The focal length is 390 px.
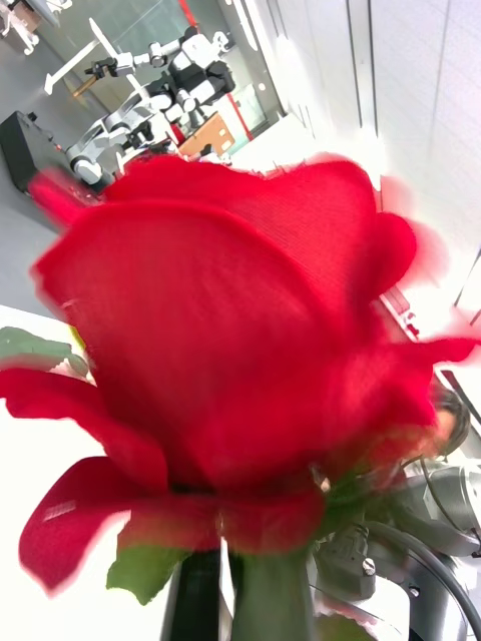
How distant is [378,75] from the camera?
372.0 centimetres

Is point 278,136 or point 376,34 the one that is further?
point 278,136

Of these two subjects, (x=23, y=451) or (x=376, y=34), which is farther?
(x=376, y=34)

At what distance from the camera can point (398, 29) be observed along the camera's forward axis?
315.4 cm

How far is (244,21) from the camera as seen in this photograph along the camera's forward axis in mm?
5402

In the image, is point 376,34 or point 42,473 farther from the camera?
point 376,34

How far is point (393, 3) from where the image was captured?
3.055 metres

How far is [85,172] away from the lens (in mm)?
2585

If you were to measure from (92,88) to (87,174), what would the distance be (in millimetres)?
2796

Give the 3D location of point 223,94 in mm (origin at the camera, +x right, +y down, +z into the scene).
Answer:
(-89, -1409, 2427)

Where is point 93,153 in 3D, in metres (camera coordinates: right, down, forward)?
(-0.940, -1.088, 2.539)

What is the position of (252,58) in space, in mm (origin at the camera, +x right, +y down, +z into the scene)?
(204, -3927, 5818)

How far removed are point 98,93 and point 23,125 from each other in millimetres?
2739

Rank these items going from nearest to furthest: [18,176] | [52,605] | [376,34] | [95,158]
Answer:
[52,605] → [18,176] → [95,158] → [376,34]

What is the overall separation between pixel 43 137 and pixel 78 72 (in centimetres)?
257.5

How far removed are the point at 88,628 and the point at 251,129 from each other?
6765 millimetres

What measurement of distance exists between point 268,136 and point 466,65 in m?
3.824

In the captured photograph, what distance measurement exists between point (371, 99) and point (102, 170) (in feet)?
9.582

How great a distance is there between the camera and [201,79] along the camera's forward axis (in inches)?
90.59

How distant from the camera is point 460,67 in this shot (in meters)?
2.782

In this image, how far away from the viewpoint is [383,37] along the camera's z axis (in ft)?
11.043

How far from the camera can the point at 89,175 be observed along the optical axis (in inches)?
103.68

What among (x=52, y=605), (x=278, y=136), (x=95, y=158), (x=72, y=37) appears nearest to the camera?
(x=52, y=605)
